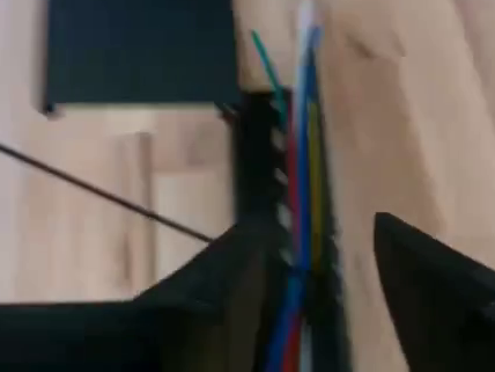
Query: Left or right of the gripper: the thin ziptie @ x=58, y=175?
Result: Hmm, left.
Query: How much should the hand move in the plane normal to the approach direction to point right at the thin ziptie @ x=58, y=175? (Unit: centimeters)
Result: You'd move 17.1 centimeters left and 3.7 centimeters down.
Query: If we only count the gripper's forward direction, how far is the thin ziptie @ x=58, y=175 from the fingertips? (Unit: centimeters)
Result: About 14.2 centimeters.
